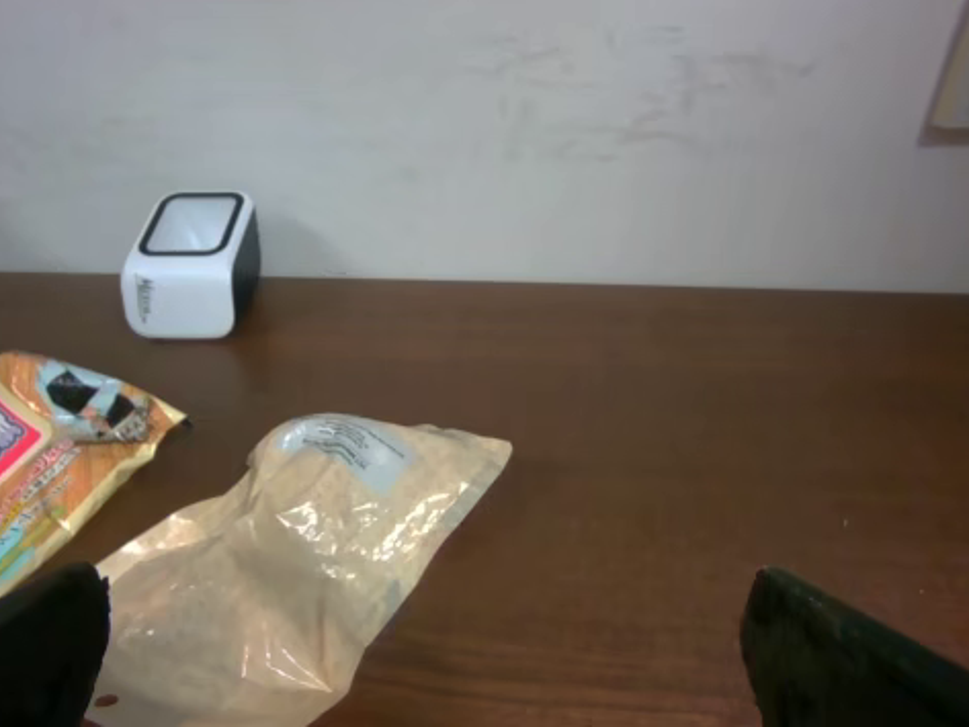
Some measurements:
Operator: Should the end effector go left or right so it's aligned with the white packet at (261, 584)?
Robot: left
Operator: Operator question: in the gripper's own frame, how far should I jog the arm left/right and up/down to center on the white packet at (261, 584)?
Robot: 7cm to the left, 14cm down
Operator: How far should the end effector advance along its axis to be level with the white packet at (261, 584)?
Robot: 15cm
